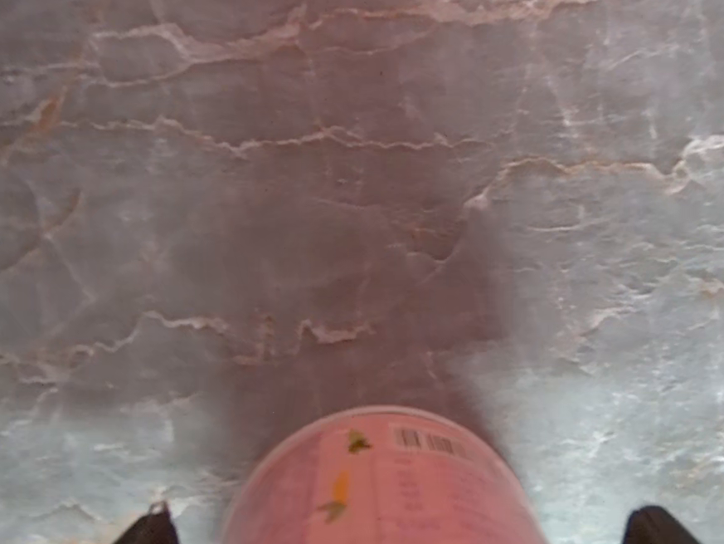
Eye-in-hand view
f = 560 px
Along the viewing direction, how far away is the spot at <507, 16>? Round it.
I'd estimate 12 cm.
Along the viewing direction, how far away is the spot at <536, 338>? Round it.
I'd estimate 13 cm.
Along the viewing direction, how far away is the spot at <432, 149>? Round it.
I'd estimate 12 cm.
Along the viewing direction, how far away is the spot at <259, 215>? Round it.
I'd estimate 13 cm.
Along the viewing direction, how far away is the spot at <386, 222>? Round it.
I'd estimate 13 cm.
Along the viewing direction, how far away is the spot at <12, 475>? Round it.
I'd estimate 13 cm.
